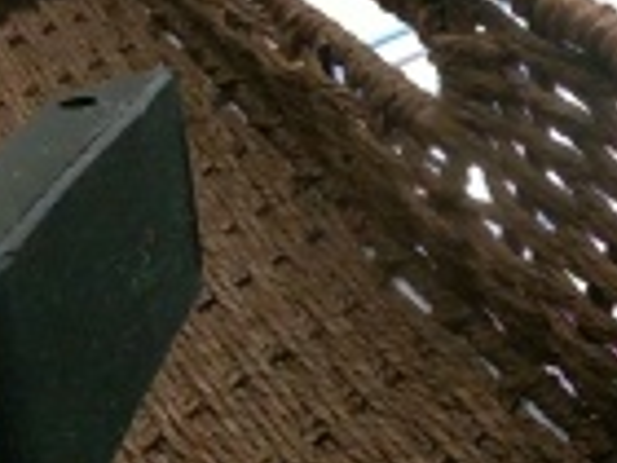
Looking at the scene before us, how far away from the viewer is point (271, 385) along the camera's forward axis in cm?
25.3

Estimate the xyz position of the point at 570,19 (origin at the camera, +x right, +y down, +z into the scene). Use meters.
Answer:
(0.046, -0.037, 0.161)

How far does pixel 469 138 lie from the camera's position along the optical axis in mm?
207

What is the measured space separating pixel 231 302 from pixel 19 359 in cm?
19.8

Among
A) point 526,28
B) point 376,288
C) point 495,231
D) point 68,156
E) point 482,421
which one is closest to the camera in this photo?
point 68,156

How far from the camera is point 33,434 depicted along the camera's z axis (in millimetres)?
77

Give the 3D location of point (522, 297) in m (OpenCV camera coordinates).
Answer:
(0.048, 0.015, 0.212)

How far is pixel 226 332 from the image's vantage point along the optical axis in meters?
0.267

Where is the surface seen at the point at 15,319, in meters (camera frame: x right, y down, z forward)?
(-0.020, 0.006, 0.075)

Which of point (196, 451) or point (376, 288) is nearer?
point (196, 451)

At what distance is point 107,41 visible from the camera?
0.362m

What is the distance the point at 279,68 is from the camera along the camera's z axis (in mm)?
273

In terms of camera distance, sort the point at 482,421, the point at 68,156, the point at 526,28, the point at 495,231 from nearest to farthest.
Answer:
1. the point at 68,156
2. the point at 526,28
3. the point at 495,231
4. the point at 482,421

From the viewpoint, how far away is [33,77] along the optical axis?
1.167 ft

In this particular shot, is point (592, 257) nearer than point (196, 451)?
Yes

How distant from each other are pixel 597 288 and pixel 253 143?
0.152m

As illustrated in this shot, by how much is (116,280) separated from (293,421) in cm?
16.2

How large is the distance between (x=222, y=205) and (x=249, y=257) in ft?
0.079

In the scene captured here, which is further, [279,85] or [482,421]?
[279,85]

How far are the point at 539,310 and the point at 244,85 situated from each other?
14.9cm

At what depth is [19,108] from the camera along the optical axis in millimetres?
345

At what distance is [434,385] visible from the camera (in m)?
0.243

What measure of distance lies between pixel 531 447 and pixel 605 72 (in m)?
0.104
